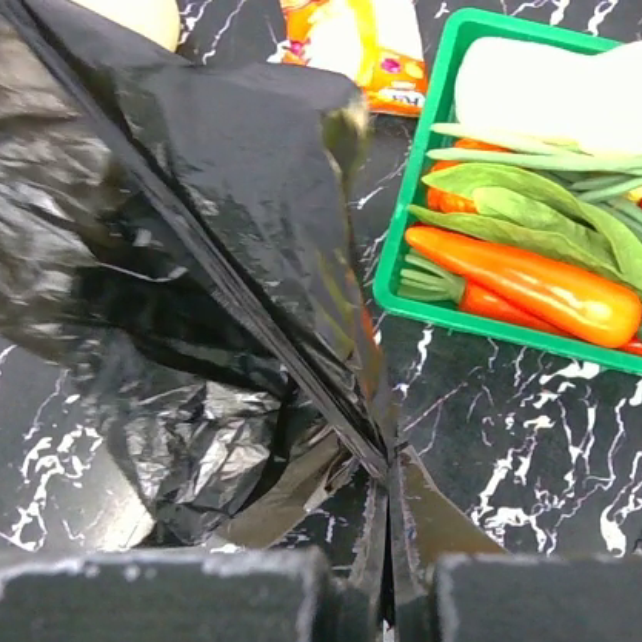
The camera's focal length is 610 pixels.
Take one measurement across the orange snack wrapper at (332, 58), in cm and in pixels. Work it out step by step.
True size ≈ 13.4 cm
Edges: (273, 58), (422, 58)
Size in the image = 422 − 273 = 149 px
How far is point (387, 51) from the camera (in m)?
0.483
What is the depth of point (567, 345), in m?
0.427
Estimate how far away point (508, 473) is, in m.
0.480
